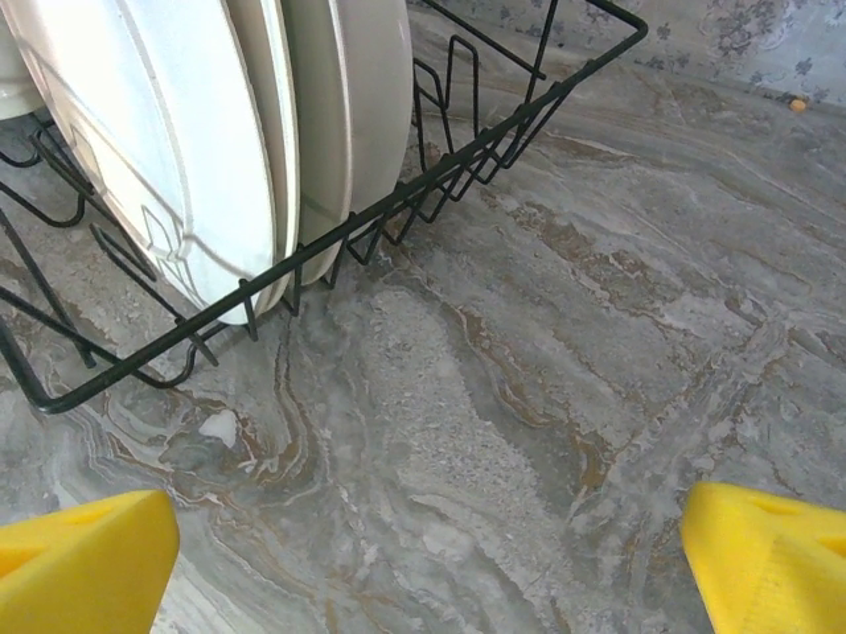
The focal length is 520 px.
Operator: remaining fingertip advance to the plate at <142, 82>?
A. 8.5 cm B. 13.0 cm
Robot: B
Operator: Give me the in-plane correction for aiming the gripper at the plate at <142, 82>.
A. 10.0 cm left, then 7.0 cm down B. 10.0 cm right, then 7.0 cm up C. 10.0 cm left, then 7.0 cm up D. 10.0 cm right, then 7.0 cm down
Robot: C
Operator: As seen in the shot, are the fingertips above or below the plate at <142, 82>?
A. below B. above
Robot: A
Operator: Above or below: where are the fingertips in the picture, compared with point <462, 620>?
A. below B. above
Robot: B
